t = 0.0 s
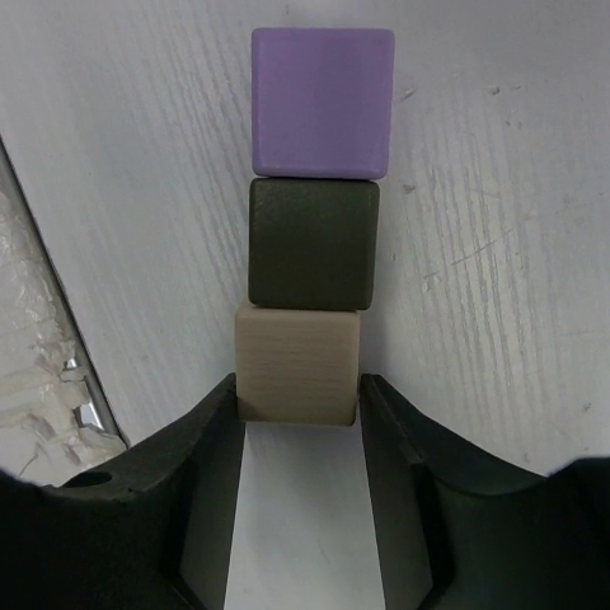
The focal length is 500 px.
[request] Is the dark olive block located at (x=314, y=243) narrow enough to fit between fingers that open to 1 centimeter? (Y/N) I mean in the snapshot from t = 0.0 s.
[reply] N
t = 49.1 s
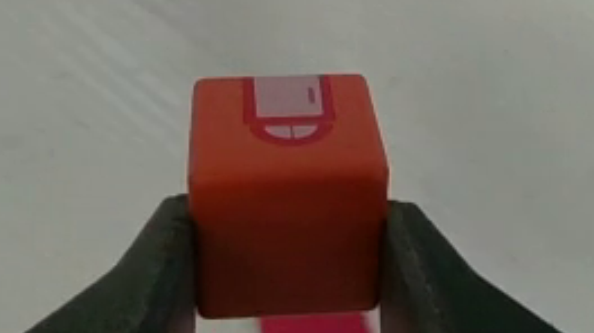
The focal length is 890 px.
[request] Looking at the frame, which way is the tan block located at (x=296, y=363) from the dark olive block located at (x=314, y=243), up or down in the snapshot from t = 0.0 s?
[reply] down
